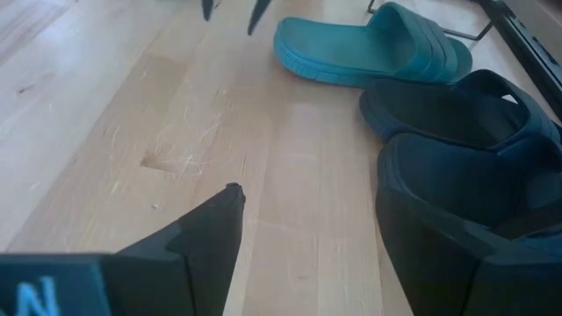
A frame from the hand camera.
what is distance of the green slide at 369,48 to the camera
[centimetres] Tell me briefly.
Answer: 33.7 cm, roughly.
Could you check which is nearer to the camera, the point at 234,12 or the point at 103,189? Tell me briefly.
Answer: The point at 103,189 is closer.
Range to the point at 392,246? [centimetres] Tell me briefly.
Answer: Estimated at 9.3 cm.
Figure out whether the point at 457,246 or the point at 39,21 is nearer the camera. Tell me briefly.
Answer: Pretty sure it's the point at 457,246.
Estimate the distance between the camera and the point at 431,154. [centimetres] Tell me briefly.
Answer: Depth: 25.2 cm.
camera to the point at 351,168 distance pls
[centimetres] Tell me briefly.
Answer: Roughly 25.9 cm.
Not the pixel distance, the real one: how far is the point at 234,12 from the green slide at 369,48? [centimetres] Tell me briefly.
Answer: About 18.0 cm.
